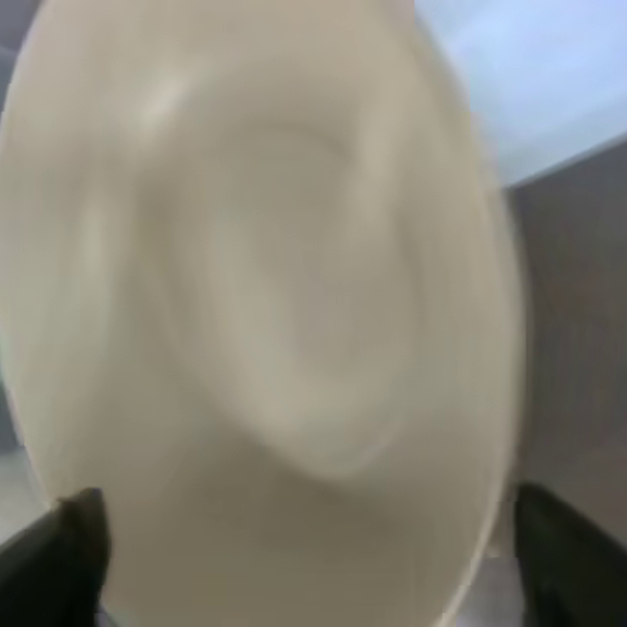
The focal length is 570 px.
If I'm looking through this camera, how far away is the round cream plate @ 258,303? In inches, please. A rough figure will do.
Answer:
8 inches
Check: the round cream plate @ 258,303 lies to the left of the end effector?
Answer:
Yes
